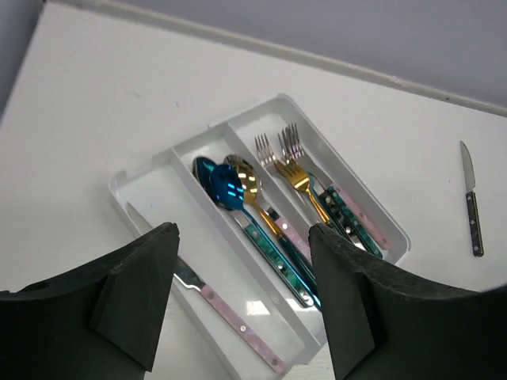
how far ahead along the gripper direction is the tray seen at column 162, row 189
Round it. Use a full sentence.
The remaining forward travel before the fingers are even with the tray seen at column 162, row 189 is 0.14 m.
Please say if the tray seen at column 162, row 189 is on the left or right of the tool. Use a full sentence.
The side of the gripper that the tray seen at column 162, row 189 is on is the left.
